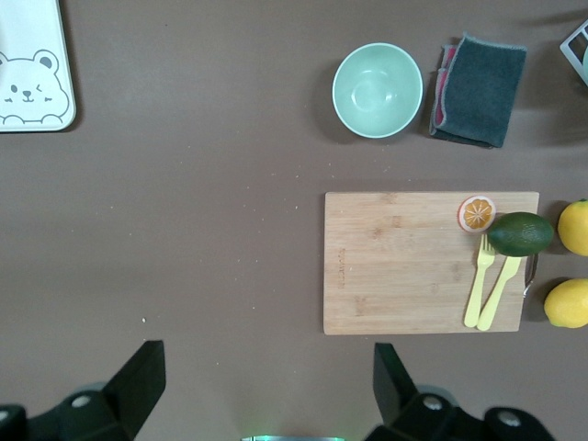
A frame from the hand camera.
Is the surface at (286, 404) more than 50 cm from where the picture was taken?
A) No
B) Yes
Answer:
B)
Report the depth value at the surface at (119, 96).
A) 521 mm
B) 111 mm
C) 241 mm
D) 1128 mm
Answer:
A)
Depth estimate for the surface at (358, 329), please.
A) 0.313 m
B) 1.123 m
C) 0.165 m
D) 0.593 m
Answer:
D)
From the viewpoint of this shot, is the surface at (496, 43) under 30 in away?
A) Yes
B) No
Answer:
A)
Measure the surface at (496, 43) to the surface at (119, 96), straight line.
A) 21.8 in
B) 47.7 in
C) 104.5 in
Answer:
A)
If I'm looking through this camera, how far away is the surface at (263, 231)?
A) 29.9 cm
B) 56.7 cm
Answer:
B)
